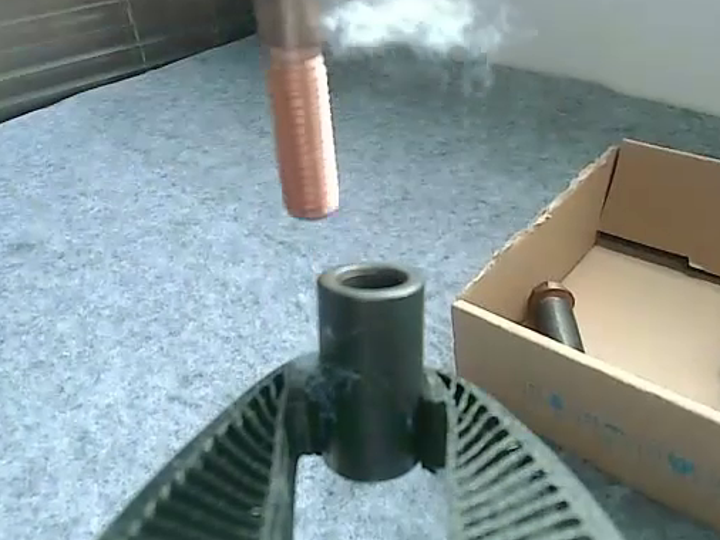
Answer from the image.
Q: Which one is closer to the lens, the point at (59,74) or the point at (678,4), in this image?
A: The point at (678,4) sits closer.
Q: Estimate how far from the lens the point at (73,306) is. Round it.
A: The camera is 14 inches from the point at (73,306).
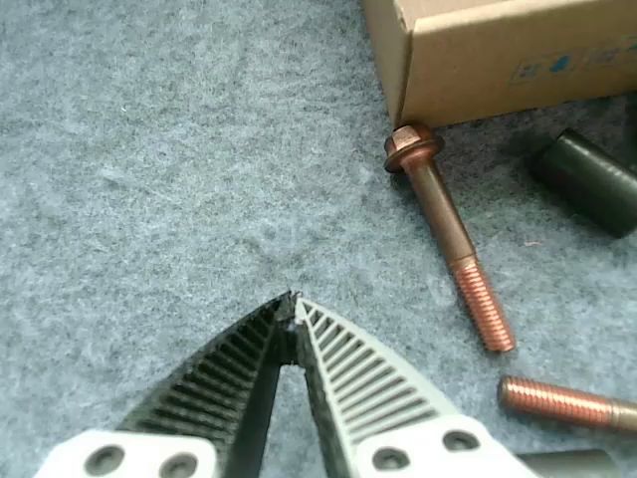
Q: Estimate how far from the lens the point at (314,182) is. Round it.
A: The camera is 6 inches from the point at (314,182).
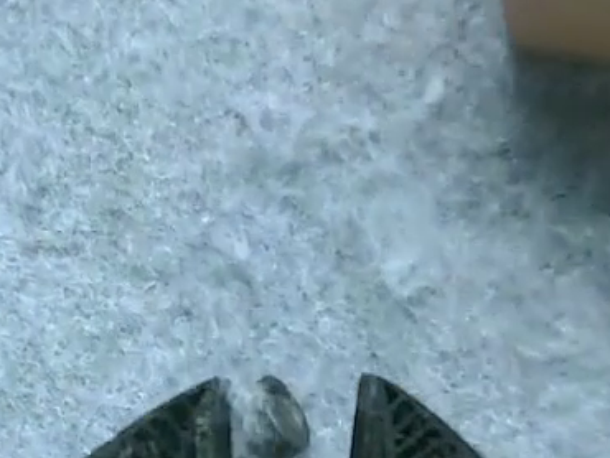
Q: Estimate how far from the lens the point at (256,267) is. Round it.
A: The camera is 7 inches from the point at (256,267).
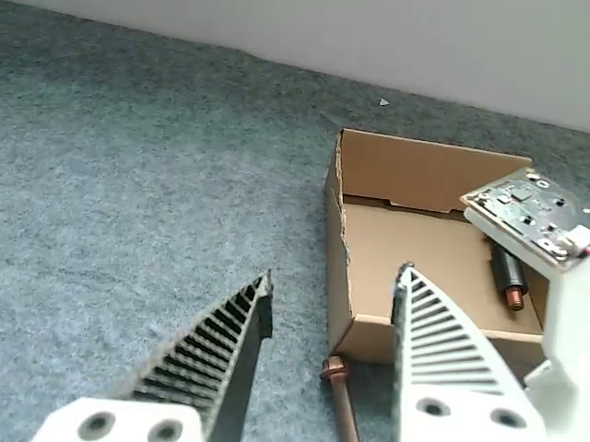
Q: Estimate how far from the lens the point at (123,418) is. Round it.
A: The camera is 3 inches from the point at (123,418).
